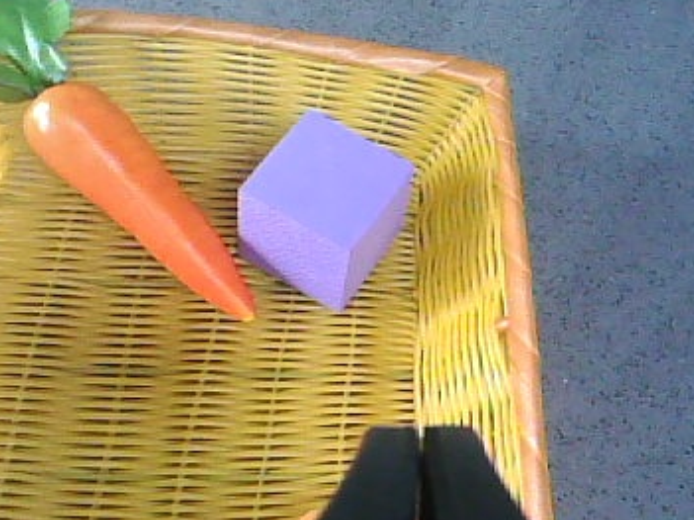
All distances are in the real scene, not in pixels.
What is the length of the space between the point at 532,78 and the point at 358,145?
18.5cm

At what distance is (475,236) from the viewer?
0.470 meters

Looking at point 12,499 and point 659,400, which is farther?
point 659,400

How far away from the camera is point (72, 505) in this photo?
0.415 metres

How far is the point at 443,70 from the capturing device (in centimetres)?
50.3

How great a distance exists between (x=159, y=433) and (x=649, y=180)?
1.042 ft

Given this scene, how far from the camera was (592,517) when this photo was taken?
45.3cm

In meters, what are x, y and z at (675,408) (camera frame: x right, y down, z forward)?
(0.168, 0.076, 0.490)

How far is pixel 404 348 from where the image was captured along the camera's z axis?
1.566ft

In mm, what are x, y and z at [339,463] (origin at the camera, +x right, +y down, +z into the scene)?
(-3, 92, 440)

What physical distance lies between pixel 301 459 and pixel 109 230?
14.9 cm

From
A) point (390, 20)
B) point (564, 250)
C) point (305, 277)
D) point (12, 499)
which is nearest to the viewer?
point (12, 499)

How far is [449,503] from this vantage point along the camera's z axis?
91mm

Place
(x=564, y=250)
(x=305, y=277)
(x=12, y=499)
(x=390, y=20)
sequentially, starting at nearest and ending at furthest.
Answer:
(x=12, y=499)
(x=305, y=277)
(x=564, y=250)
(x=390, y=20)

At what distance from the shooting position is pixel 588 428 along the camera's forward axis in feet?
1.565

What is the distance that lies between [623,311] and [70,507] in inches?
11.50

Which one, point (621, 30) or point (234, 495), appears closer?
point (234, 495)

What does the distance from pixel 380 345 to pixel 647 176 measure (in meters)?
0.208

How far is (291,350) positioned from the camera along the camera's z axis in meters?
0.469

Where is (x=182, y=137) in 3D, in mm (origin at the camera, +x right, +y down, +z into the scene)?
(-83, -63, 506)

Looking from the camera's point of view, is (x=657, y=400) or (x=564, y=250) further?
(x=564, y=250)

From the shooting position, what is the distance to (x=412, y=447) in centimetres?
10.4

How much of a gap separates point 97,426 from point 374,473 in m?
0.357
